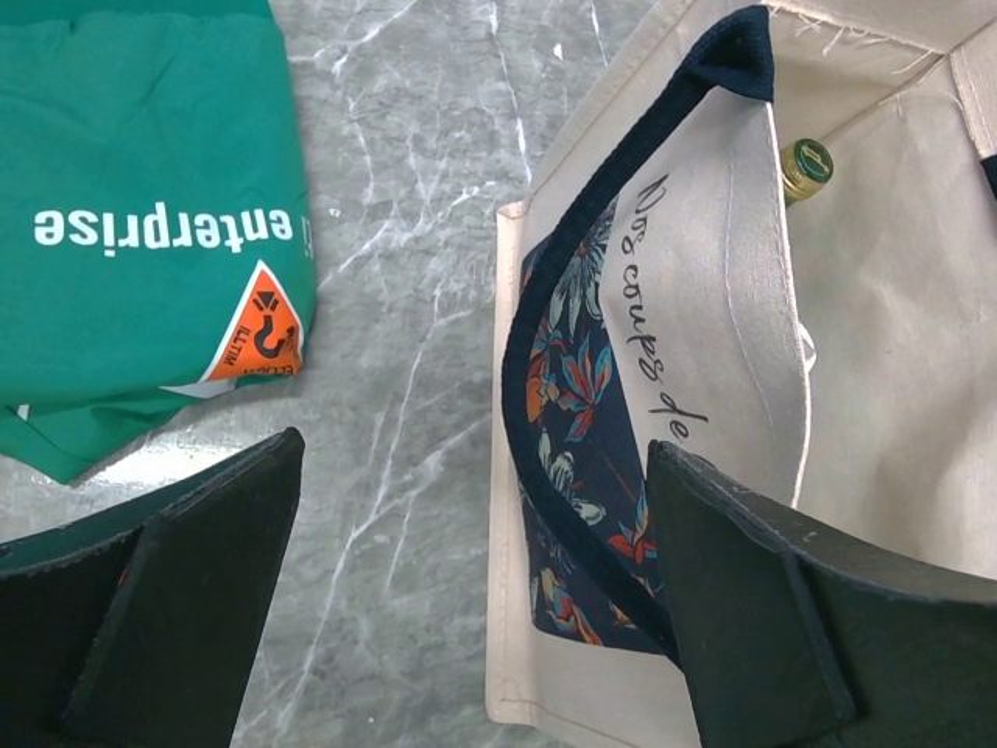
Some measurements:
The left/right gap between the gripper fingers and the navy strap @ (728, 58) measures 8 cm right.
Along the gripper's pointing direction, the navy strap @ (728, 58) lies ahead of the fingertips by 13 cm.
